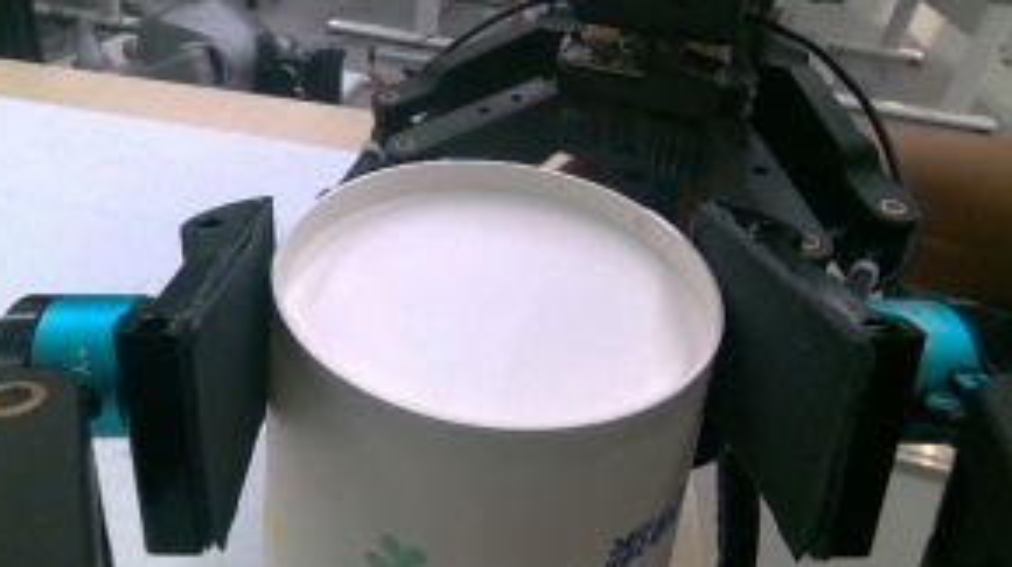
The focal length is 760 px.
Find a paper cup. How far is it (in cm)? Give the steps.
Pixel: (498, 330)
Endpoints: (271, 409), (694, 431)
Apparent size = √((694 − 271)² + (431 − 409)²) = 424 px
Real size ≈ 4.9 cm
Depth = focal length × real size ÷ apparent size = 760 × 4.9 ÷ 424 = 8.8 cm
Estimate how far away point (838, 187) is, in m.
0.164
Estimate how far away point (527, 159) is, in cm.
19.8
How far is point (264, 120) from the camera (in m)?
0.559
